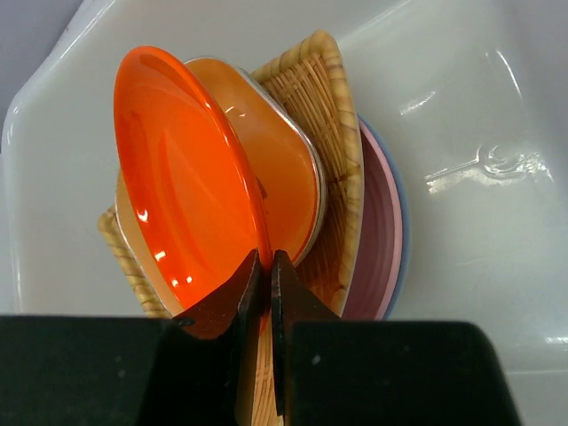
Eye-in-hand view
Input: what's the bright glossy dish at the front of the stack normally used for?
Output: It's normally used for holding or serving food.
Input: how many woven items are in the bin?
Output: There is one woven item.
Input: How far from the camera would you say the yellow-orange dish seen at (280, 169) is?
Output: 16.6 cm.
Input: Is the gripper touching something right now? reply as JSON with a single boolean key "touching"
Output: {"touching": true}
